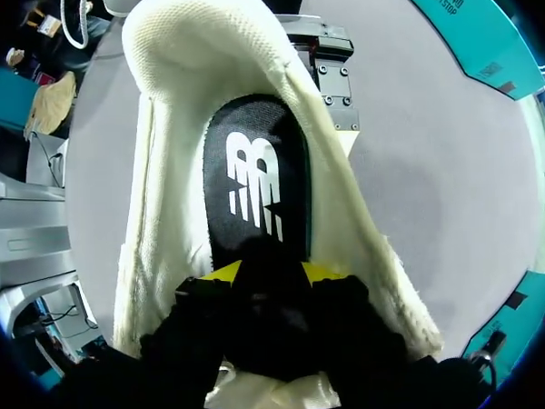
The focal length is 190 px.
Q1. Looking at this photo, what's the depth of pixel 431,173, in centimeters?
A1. I'd estimate 12.4cm.

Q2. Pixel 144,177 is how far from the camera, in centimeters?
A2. Around 5.9cm.

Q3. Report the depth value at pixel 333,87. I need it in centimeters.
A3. 9.3cm, roughly.

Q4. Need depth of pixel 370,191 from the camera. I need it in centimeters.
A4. It's roughly 13.1cm from the lens.

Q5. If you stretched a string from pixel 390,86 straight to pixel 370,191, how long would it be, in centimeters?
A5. Estimated: 10.1cm.

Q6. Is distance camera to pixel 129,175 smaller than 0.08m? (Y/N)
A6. N

